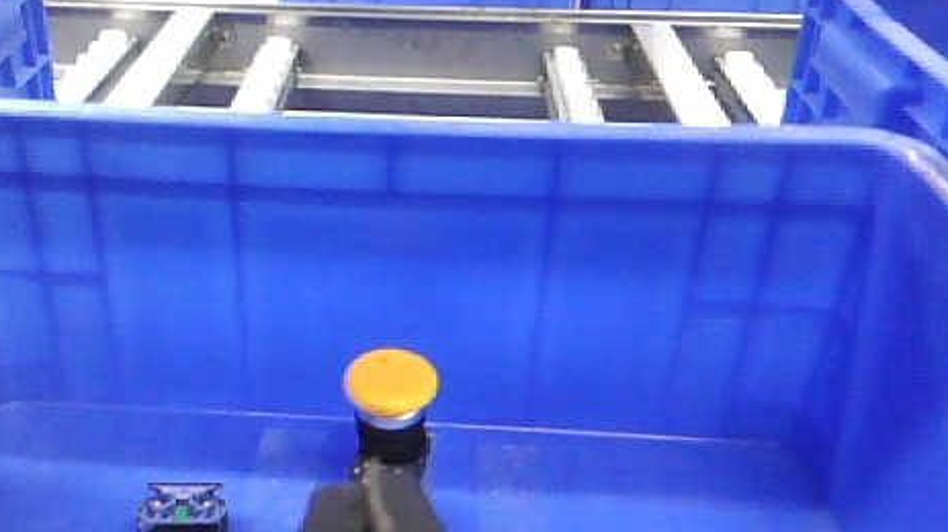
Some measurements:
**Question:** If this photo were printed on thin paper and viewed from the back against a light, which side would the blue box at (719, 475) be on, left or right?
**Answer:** Left

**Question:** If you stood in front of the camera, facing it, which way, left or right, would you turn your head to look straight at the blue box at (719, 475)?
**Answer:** Left

